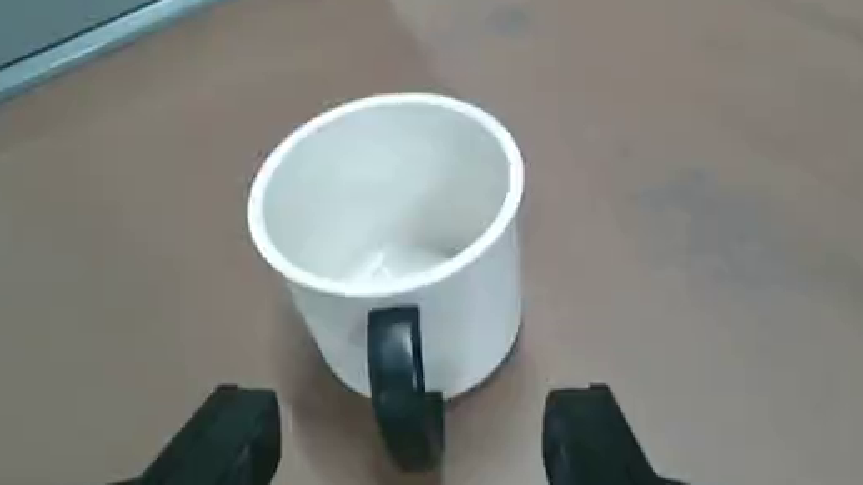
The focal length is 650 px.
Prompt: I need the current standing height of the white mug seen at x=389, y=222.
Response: About 0.086 m.

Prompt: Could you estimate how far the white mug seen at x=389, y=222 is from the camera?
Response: About 0.291 m.

